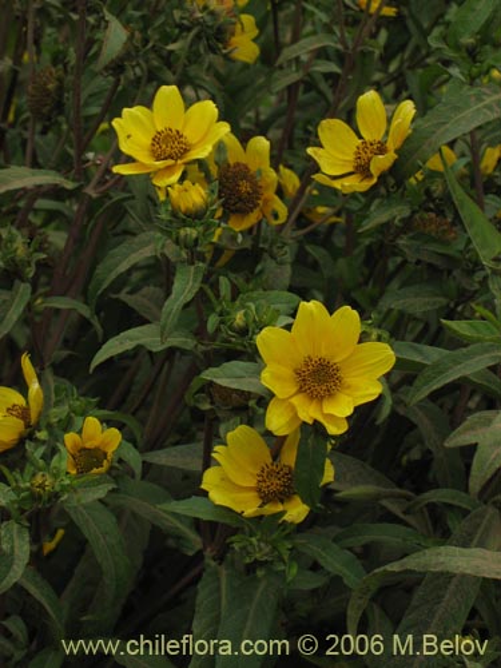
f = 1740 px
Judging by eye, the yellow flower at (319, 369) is 51.0 centimeters from the camera.
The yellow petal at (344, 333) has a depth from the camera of 51.1 centimeters.
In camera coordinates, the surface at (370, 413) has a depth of 62.8 centimeters.
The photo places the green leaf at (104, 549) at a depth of 54.8 centimeters.
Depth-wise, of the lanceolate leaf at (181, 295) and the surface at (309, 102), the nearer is the lanceolate leaf at (181, 295).
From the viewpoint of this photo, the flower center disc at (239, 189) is 58.7 centimeters away.
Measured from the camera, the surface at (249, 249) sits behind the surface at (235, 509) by 8.8 centimeters.
